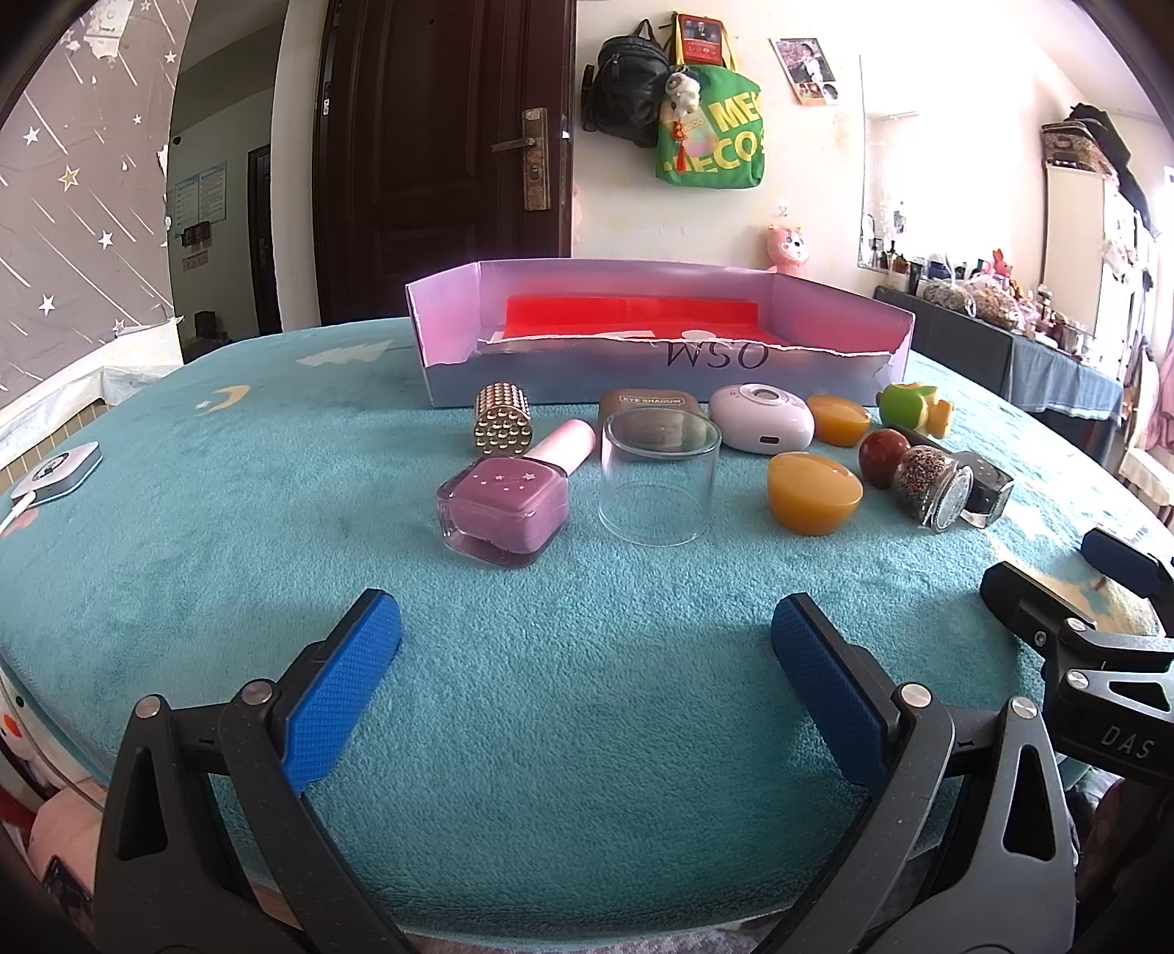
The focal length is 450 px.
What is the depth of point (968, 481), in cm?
13.2
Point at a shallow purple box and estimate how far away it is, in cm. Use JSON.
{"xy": [830, 375], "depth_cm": 23.8}
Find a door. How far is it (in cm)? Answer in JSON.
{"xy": [441, 162], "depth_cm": 90.1}
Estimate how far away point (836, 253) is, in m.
1.252
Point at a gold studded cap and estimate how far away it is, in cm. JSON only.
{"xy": [501, 420], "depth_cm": 18.4}
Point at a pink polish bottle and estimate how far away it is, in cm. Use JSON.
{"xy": [507, 507], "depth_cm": 12.7}
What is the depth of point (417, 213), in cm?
98.3
